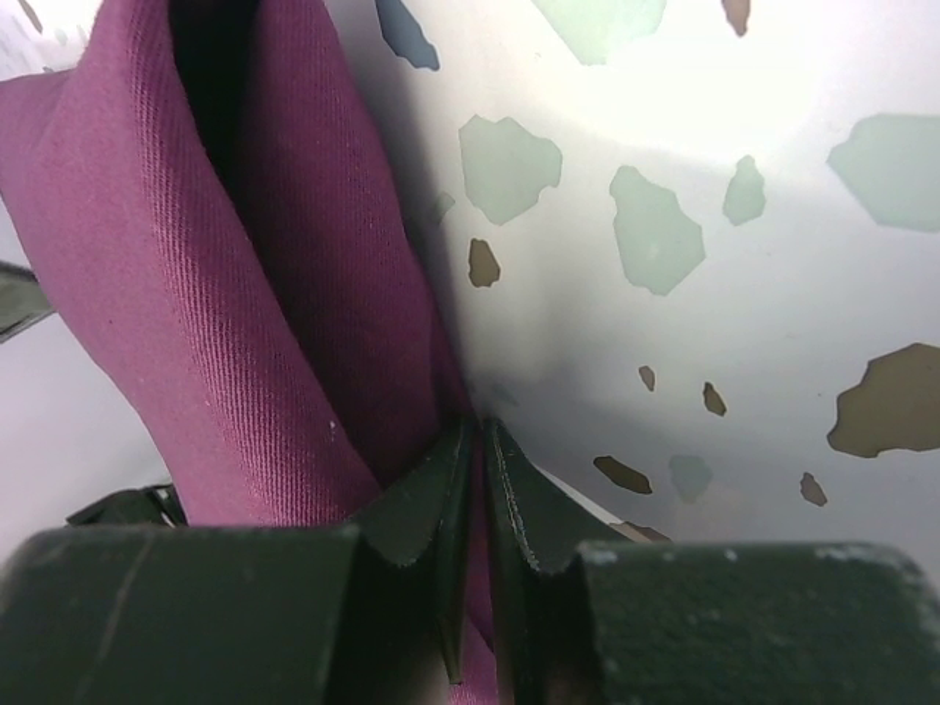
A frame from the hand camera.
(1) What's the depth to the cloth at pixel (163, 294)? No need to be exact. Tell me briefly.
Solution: Close to 9 cm.
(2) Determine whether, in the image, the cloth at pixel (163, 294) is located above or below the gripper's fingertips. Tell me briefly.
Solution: In the image, the cloth at pixel (163, 294) is above the gripper's fingertips.
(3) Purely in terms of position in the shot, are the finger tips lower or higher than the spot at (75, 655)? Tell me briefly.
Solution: The finger tips are higher in the shot.
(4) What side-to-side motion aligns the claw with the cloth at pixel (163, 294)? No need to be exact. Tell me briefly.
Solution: Just about 5 cm to the left.
